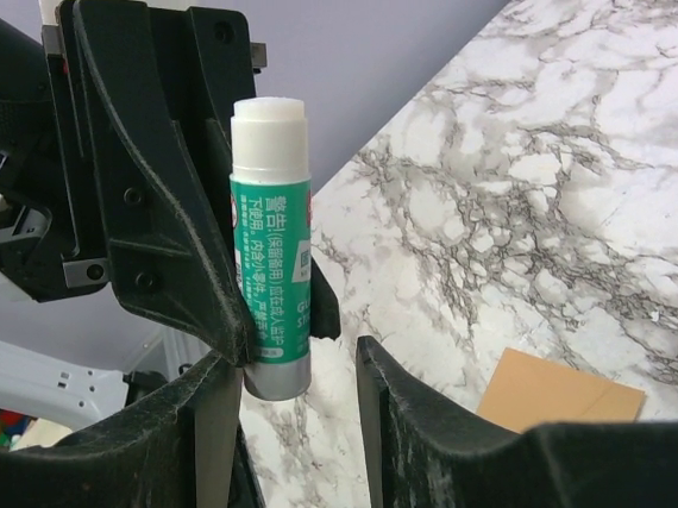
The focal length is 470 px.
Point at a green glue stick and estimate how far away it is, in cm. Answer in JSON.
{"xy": [269, 126], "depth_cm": 9.9}
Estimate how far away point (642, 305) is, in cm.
36.8
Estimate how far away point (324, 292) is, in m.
0.127
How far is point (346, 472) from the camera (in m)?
0.462
